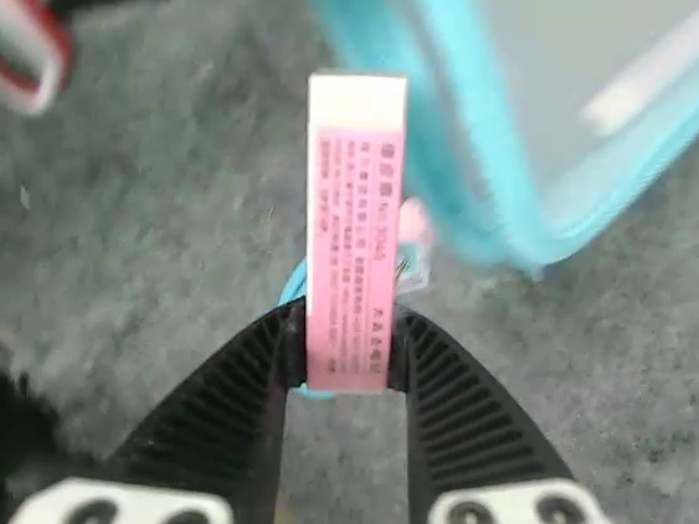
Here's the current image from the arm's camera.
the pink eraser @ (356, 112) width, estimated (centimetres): 1.8
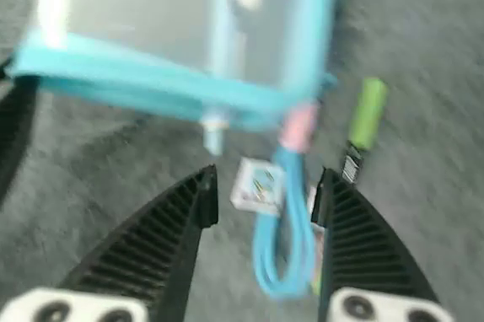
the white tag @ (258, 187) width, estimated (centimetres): 3.0
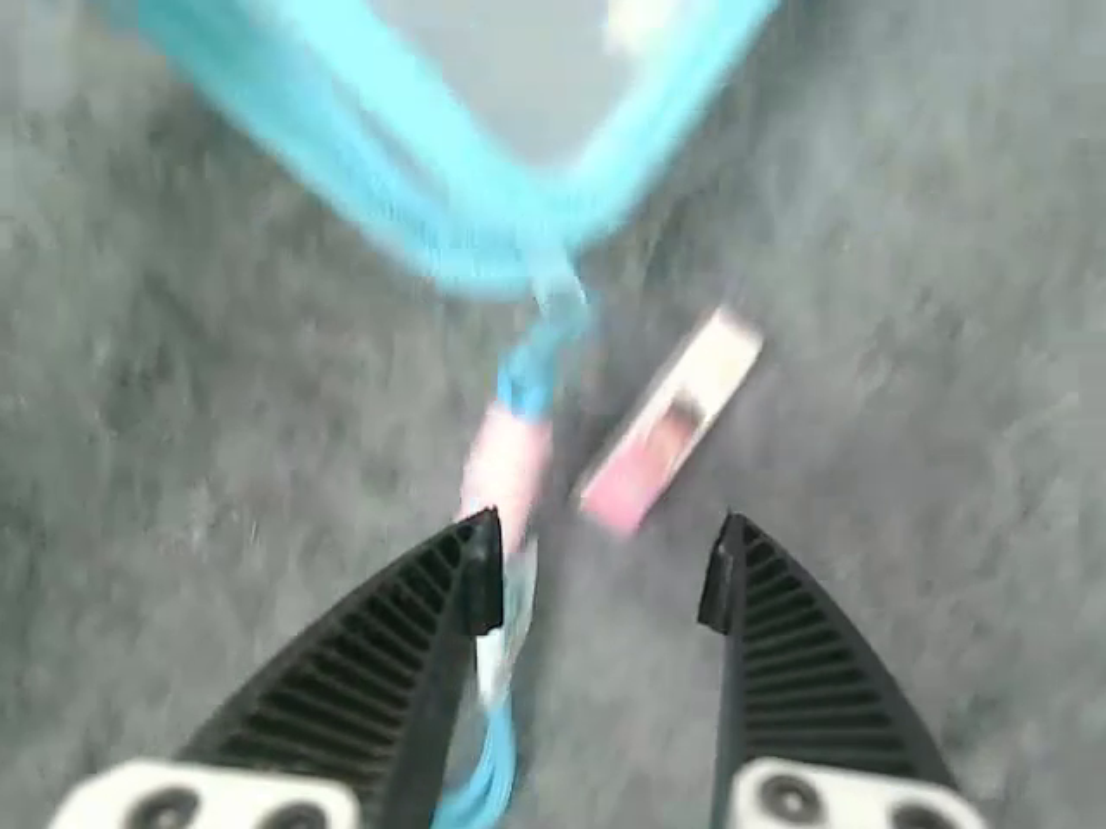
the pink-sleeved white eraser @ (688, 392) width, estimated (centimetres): 1.8
